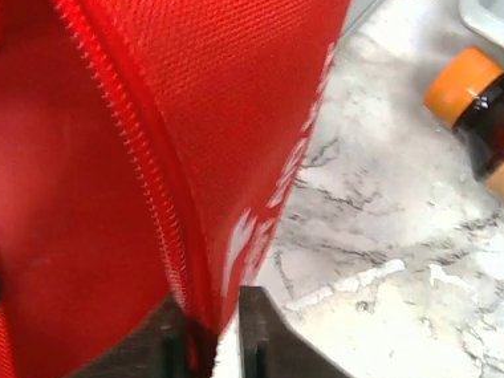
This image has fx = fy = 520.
| the orange cap - width (centimeters) | 1.6 |
